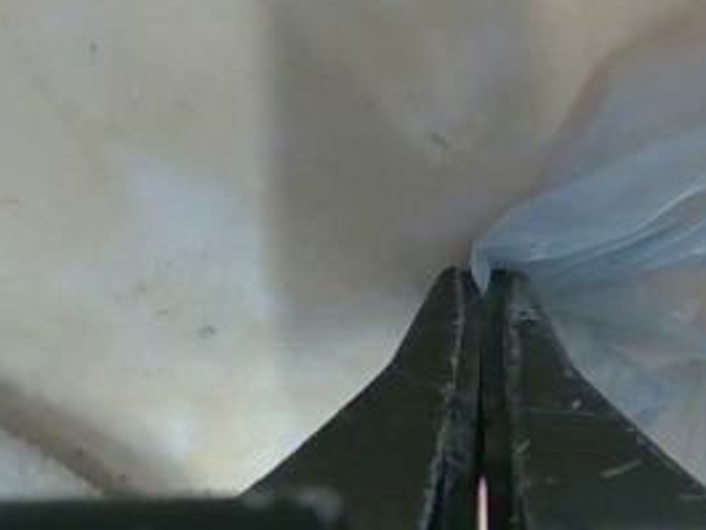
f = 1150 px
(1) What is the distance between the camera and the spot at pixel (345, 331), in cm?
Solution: 15.3 cm
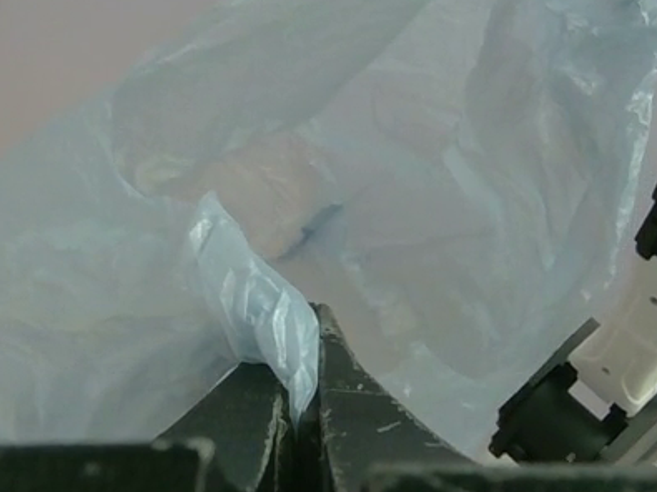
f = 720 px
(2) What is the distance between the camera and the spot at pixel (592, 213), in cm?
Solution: 24.5 cm
